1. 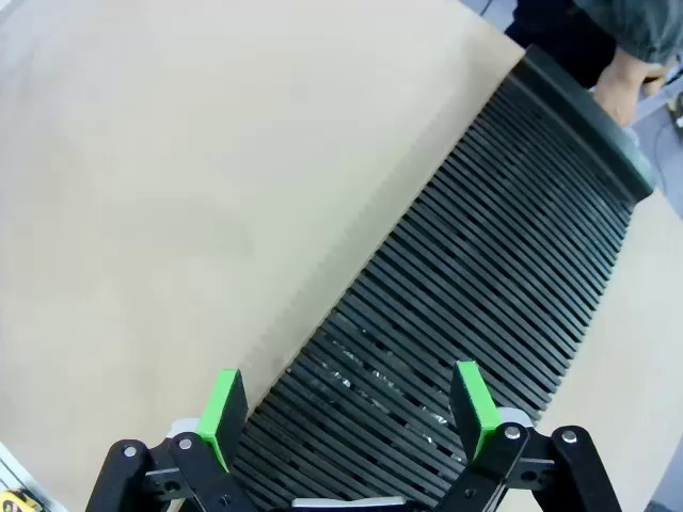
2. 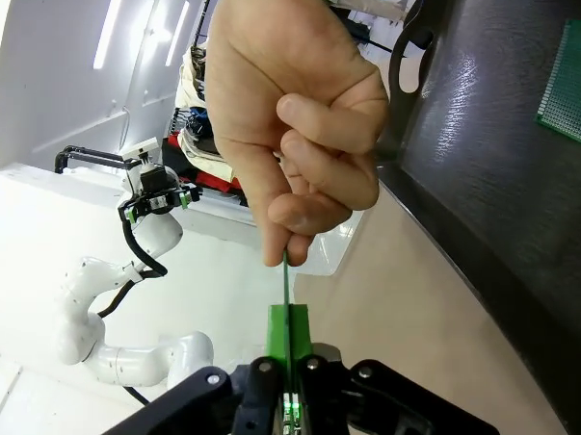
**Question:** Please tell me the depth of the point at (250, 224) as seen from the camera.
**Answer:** Approximately 81.5 inches

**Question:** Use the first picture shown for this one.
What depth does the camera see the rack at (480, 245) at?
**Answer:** Approximately 10.1 inches

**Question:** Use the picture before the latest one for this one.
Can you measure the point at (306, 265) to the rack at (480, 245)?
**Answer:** Approximately 4.8 inches

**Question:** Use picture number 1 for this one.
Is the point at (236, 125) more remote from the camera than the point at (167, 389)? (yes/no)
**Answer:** Yes

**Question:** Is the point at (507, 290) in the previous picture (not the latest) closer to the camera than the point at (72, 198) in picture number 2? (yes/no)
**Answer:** Yes

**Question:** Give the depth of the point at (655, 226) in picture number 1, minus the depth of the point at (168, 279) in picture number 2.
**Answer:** -63.1 inches

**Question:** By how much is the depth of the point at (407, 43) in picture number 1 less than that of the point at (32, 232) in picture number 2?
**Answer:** 56.2 inches

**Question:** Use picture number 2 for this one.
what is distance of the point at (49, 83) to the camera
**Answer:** Approximately 76.3 inches

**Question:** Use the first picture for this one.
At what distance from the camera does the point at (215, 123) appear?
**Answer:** Approximately 10.5 inches

